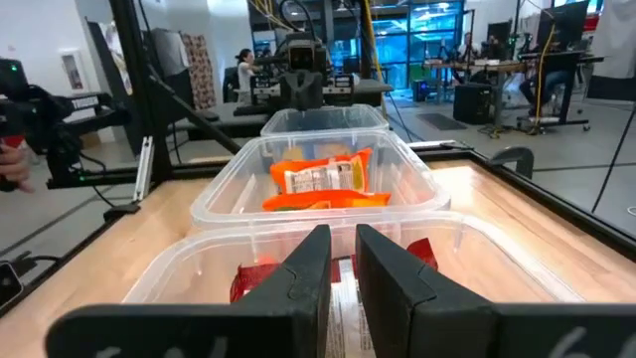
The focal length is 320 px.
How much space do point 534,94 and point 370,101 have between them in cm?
426.0

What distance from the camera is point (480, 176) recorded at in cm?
65.1

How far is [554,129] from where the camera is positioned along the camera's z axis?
13.882 feet

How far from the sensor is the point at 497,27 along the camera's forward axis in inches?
180.37

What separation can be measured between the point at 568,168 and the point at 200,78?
5.152 metres

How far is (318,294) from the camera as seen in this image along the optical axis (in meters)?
0.061

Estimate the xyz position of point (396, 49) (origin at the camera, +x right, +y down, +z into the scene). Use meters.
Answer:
(1.390, -2.268, 5.522)

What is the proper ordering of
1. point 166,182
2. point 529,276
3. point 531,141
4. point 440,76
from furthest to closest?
1. point 440,76
2. point 531,141
3. point 166,182
4. point 529,276

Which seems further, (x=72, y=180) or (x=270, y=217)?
(x=72, y=180)

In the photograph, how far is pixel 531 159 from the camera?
66.5 centimetres

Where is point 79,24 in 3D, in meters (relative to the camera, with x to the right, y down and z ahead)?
(-3.135, -2.082, 4.233)

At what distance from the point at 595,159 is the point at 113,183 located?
3968 millimetres

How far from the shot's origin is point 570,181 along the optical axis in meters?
2.674

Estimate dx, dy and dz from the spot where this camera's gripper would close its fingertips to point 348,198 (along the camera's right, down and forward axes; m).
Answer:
(0.021, -0.001, 0.204)

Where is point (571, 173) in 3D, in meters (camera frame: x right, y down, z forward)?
(2.280, -0.064, 2.825)

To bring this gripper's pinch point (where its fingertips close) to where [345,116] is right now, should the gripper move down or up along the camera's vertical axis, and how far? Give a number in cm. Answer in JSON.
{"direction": "up", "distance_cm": 13.9}

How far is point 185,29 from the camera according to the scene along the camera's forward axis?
16.617ft

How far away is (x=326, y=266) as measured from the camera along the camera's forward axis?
0.075m

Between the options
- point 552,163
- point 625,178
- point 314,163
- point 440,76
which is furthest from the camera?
point 440,76

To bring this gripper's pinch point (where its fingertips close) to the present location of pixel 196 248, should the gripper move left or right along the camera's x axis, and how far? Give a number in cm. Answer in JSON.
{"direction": "left", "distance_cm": 8.0}

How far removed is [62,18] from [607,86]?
26.374 ft

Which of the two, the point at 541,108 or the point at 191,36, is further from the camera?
the point at 191,36

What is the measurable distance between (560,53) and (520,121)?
2.957 feet

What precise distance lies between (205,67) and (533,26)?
4.822 meters

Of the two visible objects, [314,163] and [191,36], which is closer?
[314,163]

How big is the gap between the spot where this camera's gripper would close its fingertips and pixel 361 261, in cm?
1.5

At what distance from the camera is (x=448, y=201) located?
0.718ft
